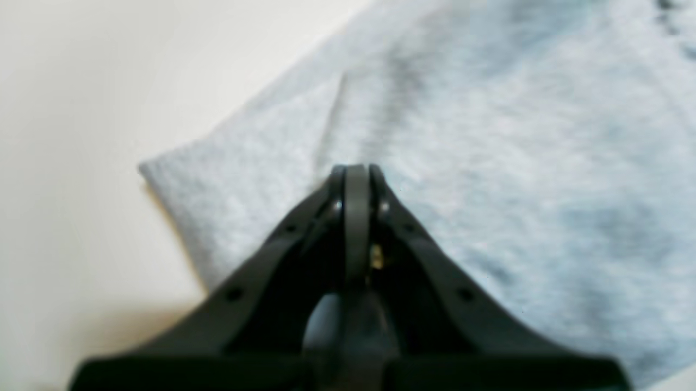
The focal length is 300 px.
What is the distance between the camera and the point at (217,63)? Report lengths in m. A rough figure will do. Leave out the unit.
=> 0.14
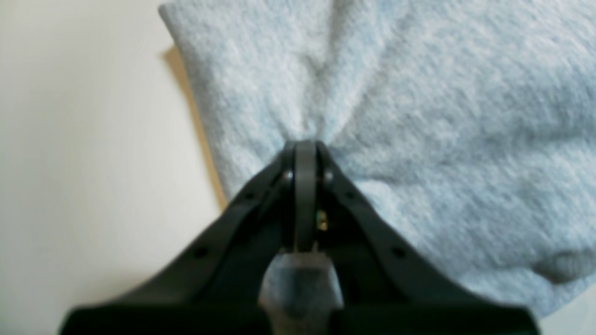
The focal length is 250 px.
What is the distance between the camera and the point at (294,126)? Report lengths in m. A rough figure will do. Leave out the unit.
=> 0.13
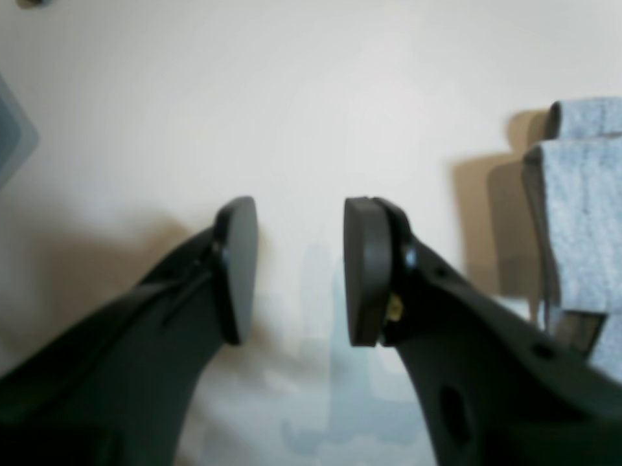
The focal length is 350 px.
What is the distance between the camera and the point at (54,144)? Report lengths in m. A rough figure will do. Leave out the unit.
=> 0.25
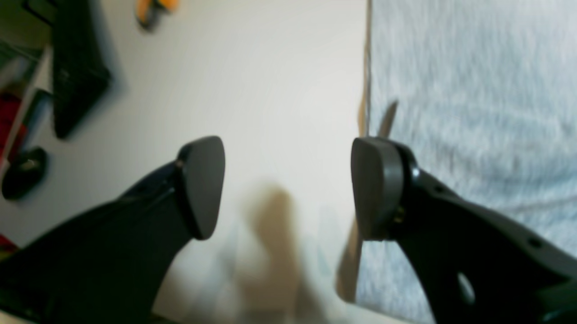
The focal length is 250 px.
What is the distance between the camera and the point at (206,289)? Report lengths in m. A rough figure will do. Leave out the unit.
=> 0.21
